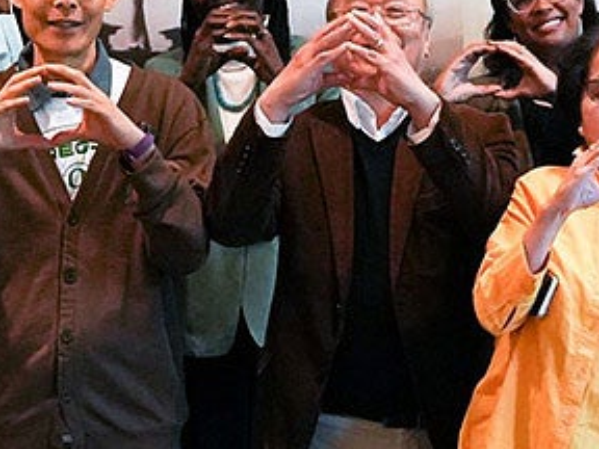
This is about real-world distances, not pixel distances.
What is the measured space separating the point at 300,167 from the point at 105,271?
407mm

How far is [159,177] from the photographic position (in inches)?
132

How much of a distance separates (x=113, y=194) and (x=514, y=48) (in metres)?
0.99

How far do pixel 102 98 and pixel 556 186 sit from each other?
79 centimetres

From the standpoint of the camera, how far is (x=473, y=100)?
4051mm

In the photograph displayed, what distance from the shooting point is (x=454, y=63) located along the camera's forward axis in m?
4.13

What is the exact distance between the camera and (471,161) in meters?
3.49

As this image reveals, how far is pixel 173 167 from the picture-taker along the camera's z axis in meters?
3.48

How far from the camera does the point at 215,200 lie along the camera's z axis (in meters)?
3.47

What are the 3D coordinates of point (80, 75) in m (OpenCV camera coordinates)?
(-0.37, -0.25, 3.29)

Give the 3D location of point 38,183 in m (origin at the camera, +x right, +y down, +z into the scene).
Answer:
(-0.47, -0.07, 3.51)

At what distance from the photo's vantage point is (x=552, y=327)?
3400mm

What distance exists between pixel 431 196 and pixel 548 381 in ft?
1.33

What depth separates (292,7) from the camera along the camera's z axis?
15.1 feet

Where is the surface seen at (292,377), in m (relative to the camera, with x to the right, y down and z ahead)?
(-0.01, 0.27, 3.52)

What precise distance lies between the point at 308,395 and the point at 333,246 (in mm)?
272

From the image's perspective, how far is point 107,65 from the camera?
3.61 meters
